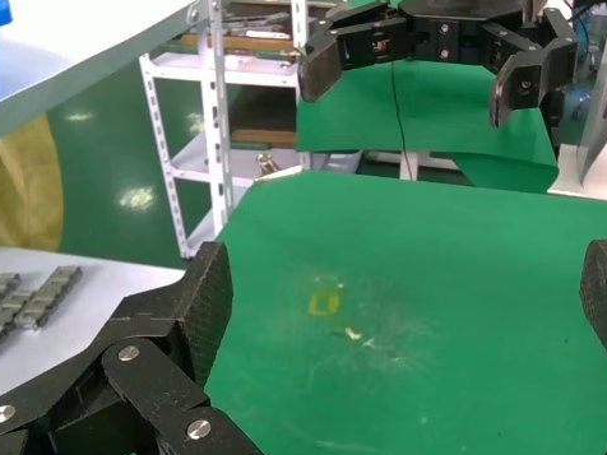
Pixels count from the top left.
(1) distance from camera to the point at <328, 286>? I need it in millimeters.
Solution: ~608 millimeters.
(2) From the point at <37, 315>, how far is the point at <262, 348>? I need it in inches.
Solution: ~13.6 inches.
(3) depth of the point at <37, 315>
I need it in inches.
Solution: ~28.5 inches.
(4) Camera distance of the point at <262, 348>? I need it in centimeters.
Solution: ~53.3 centimeters.
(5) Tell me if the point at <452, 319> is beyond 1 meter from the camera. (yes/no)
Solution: No.
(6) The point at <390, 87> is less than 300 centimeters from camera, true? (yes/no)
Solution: Yes.
